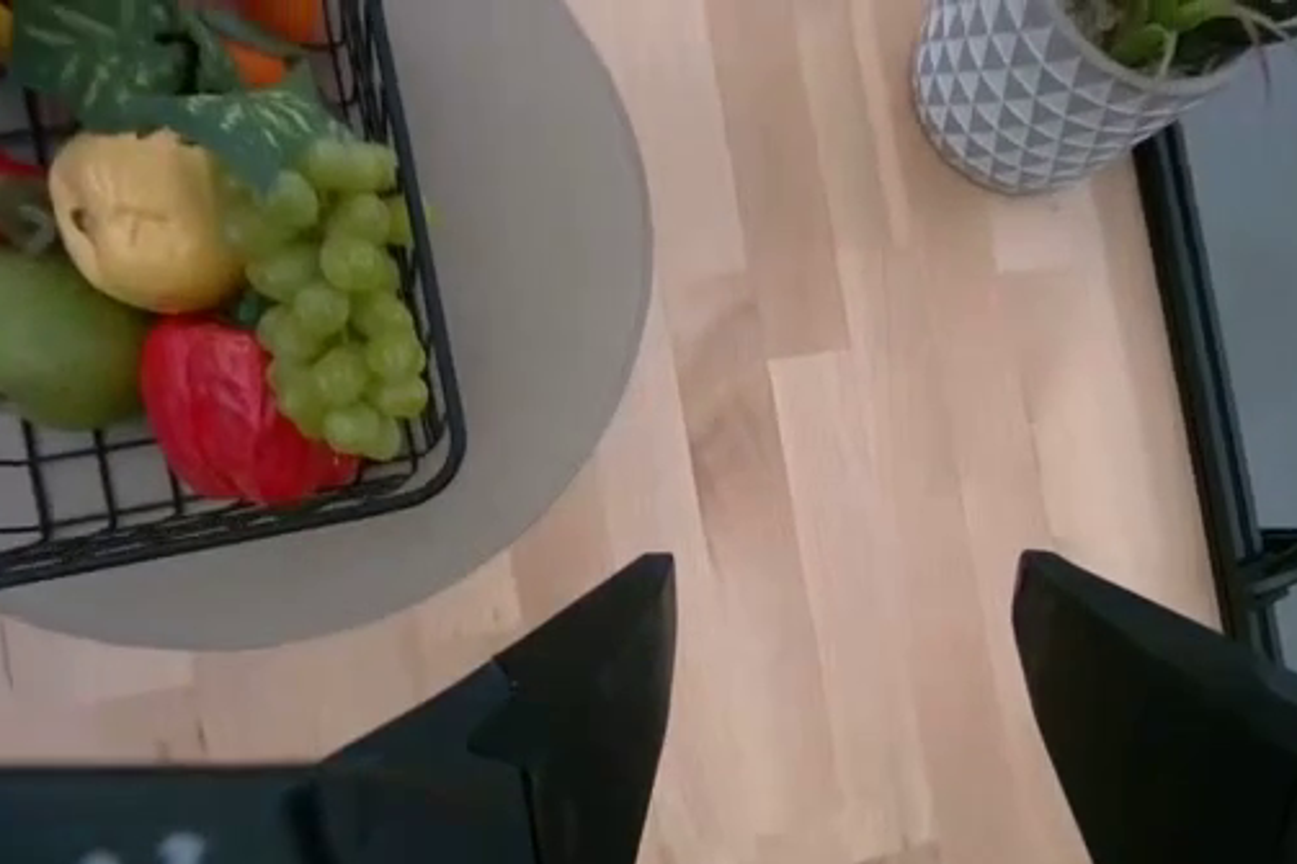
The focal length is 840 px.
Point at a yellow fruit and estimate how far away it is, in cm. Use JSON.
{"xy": [153, 220], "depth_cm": 25.6}
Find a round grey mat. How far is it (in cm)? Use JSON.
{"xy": [537, 336], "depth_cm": 38.7}
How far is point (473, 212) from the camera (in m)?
0.39
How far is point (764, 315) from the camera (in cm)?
41.6
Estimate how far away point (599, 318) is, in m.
0.40
